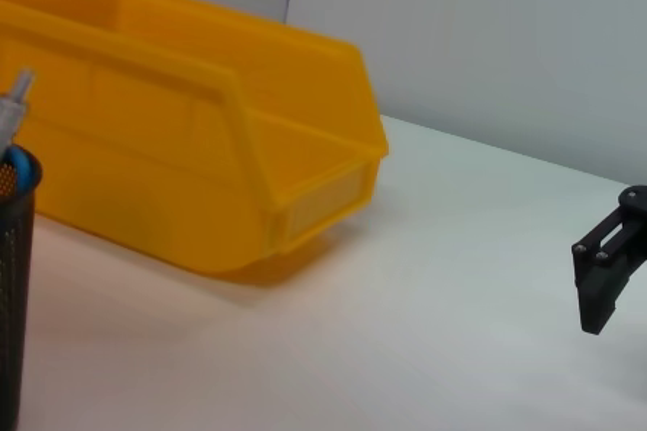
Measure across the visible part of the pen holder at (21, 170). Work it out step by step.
Actual span ≈ 9.7 cm
Opposite edges: (20, 150), (20, 404)
Apparent span = 404 - 150 = 254 px
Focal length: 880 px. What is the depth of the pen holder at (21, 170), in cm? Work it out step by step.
Depth = focal length × actual span / apparent span = 880 × 9.7 / 254 = 33.6 cm
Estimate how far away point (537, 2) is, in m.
0.838
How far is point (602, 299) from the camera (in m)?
0.338
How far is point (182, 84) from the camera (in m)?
0.447
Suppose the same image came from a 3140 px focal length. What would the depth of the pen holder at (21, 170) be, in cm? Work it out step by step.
Depth = focal length × actual span / apparent span = 3140 × 9.7 / 254 = 119.9 cm
